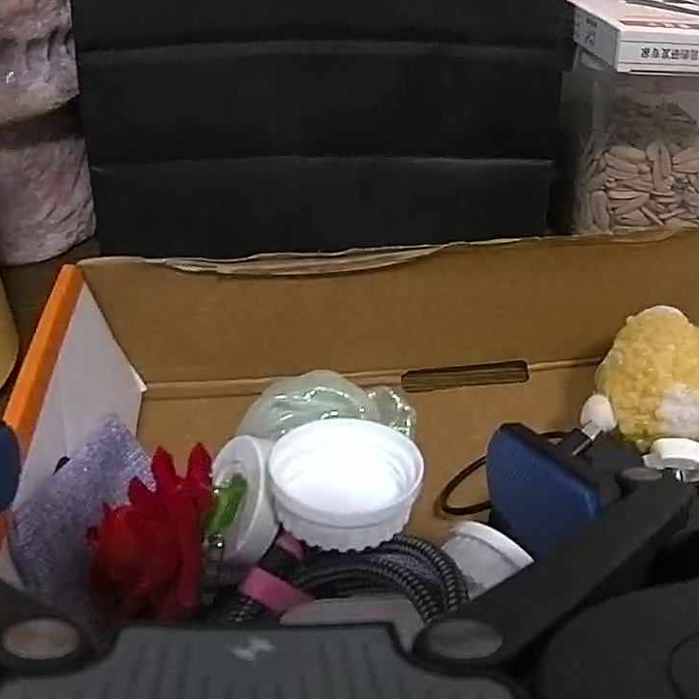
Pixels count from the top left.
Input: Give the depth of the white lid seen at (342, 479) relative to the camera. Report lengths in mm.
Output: ~179 millimetres
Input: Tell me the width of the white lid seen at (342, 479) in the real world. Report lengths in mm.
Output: ~39 millimetres
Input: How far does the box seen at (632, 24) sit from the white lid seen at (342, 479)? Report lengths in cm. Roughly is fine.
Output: ~25 centimetres
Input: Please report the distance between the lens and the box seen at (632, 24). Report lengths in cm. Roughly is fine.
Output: ~29 centimetres
